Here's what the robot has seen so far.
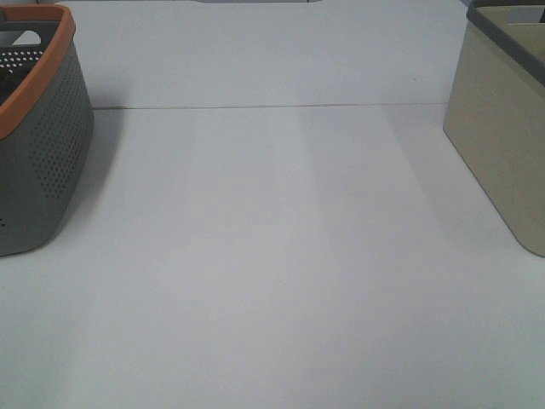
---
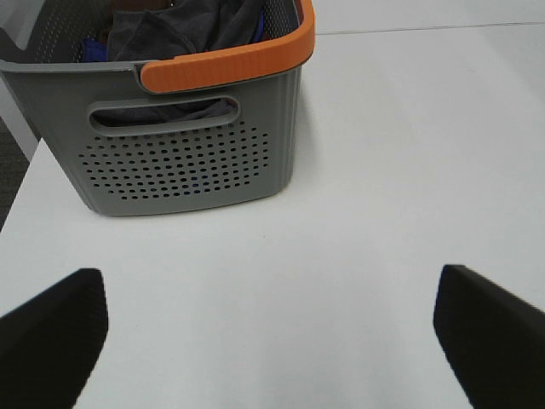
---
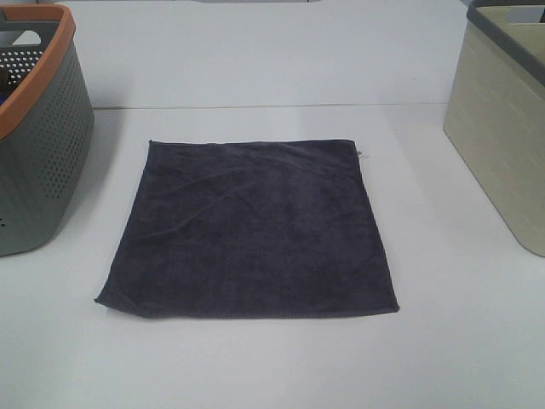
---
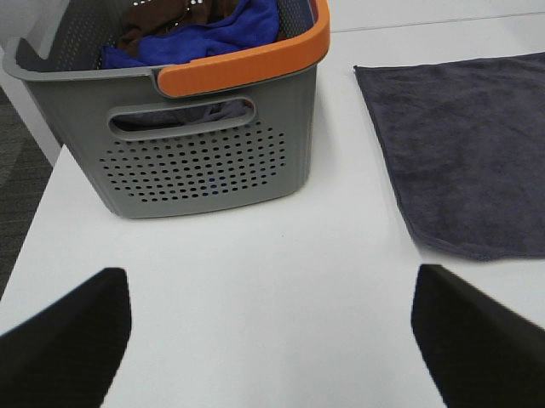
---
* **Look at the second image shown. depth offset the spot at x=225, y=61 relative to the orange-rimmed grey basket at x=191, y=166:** -8.6 centimeters
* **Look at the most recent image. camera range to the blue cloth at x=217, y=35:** 59.4 centimeters
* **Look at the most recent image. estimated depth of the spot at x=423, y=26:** 68.9 centimeters
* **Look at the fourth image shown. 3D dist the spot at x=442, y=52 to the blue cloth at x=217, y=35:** 33.5 centimeters
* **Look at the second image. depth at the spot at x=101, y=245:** 42.7 centimeters
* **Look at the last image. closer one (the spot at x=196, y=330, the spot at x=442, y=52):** the spot at x=196, y=330
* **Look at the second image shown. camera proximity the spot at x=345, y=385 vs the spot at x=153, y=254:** the spot at x=345, y=385
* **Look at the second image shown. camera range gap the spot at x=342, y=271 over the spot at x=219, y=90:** 7.3 centimeters
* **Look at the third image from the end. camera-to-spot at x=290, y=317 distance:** 37.3 centimeters
